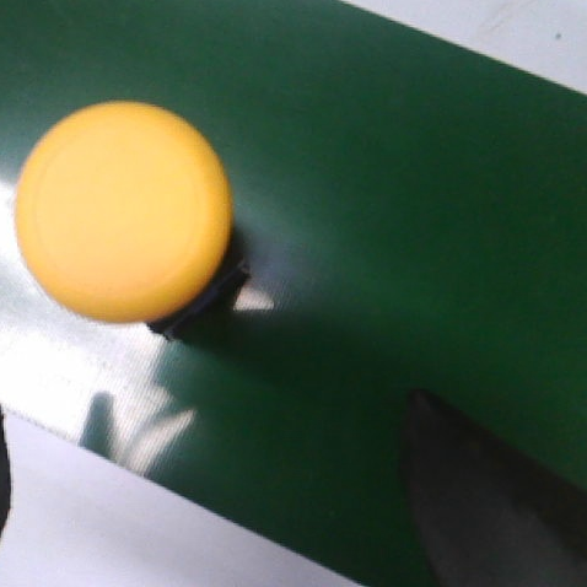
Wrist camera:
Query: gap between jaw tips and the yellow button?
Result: Roughly 2 inches
